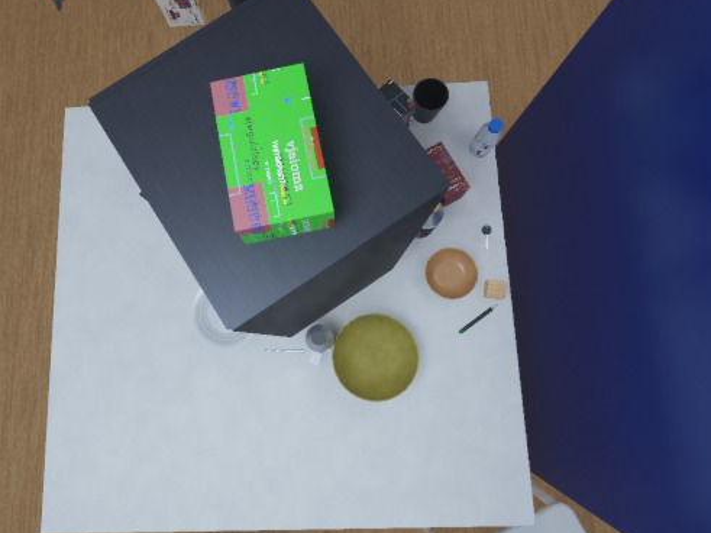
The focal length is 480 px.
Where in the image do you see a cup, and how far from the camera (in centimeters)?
(429, 99), 118.5 centimeters

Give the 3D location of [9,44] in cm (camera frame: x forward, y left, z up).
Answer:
(214.2, 166.4, 107.1)

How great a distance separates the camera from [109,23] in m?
2.172

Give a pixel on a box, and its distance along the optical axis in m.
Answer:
(271, 154), 0.465 m

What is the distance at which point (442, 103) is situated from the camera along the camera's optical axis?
1146mm

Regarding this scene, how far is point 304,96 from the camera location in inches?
18.71

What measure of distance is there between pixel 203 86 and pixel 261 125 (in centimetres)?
12.9

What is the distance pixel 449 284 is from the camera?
1.128 m

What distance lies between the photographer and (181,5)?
204.1 centimetres

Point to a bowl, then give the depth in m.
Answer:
[451,273], 1.132 m

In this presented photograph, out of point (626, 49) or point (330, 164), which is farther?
point (626, 49)

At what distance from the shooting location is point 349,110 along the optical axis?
1.770 ft

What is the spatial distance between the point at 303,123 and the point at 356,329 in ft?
2.239

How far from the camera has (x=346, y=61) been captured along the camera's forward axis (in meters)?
0.549

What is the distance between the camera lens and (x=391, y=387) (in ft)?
3.495

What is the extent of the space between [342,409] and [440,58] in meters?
1.727

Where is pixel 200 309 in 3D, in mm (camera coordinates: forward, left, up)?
(1093, 364, -101)

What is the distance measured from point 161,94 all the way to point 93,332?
76.9 centimetres

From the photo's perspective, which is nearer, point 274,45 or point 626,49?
point 274,45
